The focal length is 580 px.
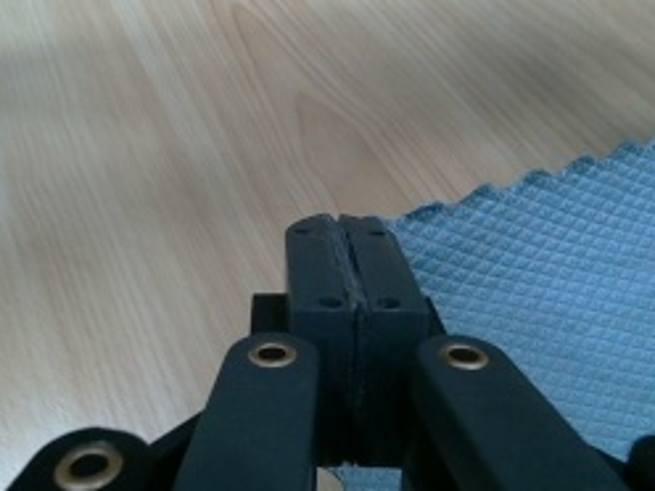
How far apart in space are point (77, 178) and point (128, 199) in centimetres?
1.9

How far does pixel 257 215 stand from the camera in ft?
0.590

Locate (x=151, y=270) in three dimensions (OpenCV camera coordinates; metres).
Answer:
(-0.052, 0.007, 0.165)

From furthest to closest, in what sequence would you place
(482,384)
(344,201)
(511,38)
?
(511,38) > (344,201) > (482,384)

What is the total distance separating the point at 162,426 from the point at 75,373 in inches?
1.10

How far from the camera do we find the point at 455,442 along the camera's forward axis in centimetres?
6.2

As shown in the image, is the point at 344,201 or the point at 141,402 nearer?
the point at 141,402

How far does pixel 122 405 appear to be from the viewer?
0.143m

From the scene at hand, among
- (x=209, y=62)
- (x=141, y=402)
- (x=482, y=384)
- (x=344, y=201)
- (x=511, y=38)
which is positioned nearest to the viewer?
(x=482, y=384)

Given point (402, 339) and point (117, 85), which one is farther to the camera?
point (117, 85)

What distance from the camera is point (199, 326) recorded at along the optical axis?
0.157 meters

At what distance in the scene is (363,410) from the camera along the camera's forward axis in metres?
0.081

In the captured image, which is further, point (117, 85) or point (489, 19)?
point (489, 19)

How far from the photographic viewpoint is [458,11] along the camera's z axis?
0.248 metres

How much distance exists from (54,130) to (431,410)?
0.569 feet

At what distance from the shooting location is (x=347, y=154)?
19.9 centimetres

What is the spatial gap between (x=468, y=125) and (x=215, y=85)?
9.4cm

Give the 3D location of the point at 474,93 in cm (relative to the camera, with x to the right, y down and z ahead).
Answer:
(5.5, -5.7, 22.1)

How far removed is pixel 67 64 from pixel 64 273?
93 millimetres

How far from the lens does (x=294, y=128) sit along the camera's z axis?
0.203m

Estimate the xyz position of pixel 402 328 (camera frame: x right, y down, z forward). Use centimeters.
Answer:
(1.0, 1.1, 7.8)

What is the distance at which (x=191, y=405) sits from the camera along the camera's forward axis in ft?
0.476

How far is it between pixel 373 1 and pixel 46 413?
0.670 ft
